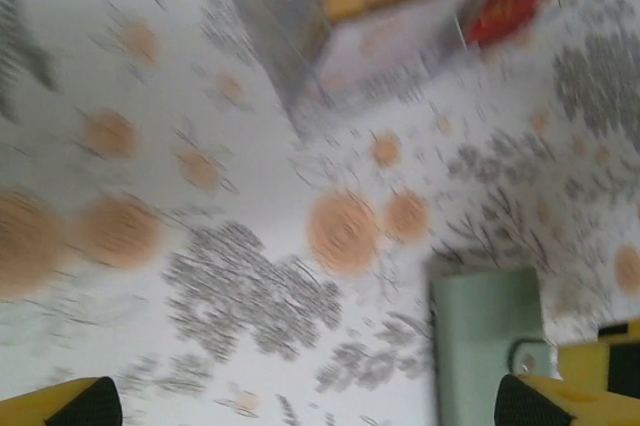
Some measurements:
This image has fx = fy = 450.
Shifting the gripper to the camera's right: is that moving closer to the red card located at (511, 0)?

yes

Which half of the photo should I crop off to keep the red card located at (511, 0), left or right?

left

